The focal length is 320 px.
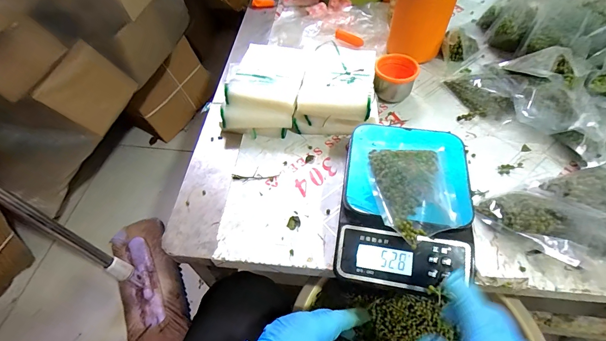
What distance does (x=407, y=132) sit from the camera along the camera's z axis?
1.455 ft

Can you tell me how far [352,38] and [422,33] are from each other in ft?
0.43

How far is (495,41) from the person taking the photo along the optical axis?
62.8cm

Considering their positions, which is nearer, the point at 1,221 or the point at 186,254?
the point at 186,254

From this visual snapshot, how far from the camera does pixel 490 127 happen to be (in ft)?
1.70

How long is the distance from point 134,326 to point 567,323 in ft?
2.79

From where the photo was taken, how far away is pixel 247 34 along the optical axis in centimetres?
70.3

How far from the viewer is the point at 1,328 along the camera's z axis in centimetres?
75.0

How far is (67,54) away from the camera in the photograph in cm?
59.2

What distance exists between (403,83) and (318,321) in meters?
0.39

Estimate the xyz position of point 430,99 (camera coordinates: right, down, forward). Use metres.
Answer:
(0.218, -0.122, 0.557)

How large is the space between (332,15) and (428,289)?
0.57 m

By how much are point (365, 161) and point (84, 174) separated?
92.8cm

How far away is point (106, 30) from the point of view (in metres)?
0.64

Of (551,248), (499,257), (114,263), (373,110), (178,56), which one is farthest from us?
(178,56)

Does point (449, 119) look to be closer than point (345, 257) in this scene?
No

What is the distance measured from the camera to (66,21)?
1.928 ft

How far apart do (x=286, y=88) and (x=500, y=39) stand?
43.2 cm

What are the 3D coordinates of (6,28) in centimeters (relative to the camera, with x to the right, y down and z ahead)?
(-51.4, -24.5, 53.6)

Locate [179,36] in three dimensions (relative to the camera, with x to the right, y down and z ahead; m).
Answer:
(-0.395, -0.429, 1.011)

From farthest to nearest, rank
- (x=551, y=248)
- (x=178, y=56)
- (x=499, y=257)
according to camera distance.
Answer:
(x=178, y=56) > (x=499, y=257) > (x=551, y=248)

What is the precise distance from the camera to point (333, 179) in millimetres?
467

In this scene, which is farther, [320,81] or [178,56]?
[178,56]
